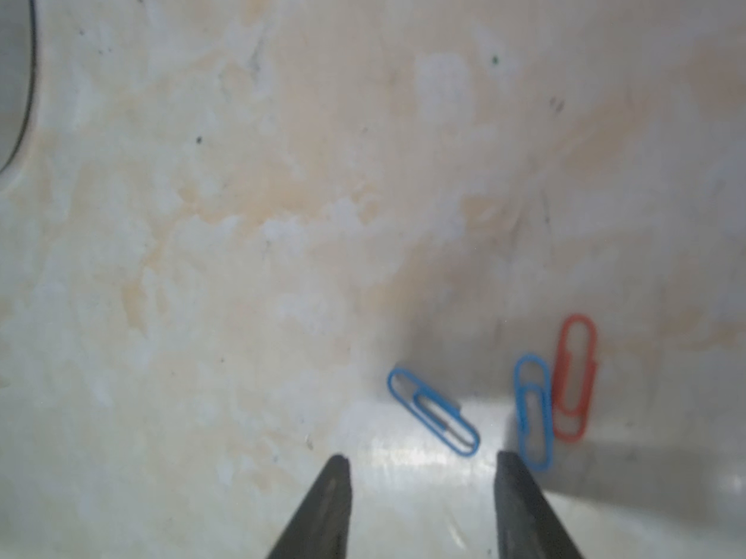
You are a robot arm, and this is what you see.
- If I wanted my jaws lined up with the red paperclip @ (573, 320), how far would I slide sideways?
- 30 millimeters right
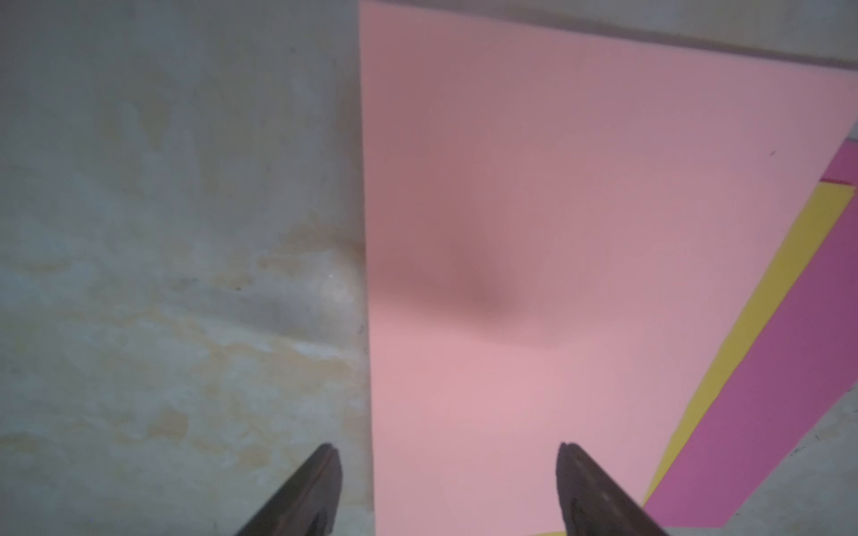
- If I wanted my jaws lined up with the pink sheet @ (591, 179), how far would I slide sideways?
- 47 millimeters right
